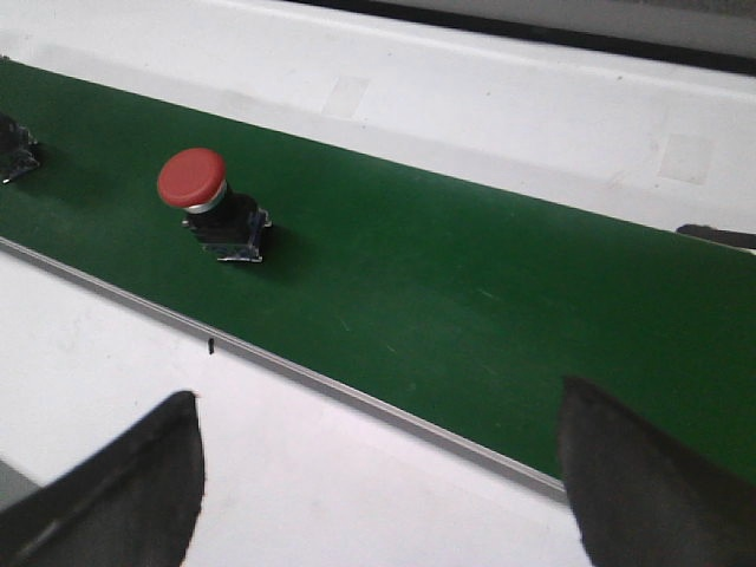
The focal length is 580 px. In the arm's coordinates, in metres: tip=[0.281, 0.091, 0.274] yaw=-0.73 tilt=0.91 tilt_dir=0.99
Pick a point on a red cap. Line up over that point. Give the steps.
Red cap: at (190, 177)
Spot straight below the gripper: (472, 550)
Error right in the picture ≈ -0.119 m
Error up in the picture ≈ 0.163 m
Picture right, in the arm's axes = (cos(yaw), sin(yaw)) = (cos(-0.73), sin(-0.73)) = (0.745, -0.667)
Picture up, in the arm's axes = (-sin(yaw), cos(yaw)) = (0.667, 0.745)
Move = error right × picture right + error up × picture up = -0.119 × (0.745, -0.667) + 0.163 × (0.667, 0.745) = (0.020, 0.201) m
New position = tip + move = (0.281, 0.091) + (0.020, 0.201) = (0.301, 0.292) m
Distance to move = √(0.020² + 0.201²) = 0.202 m
Lined up already (within 0.02 m)? 0.202 ≥ 0.02, so no
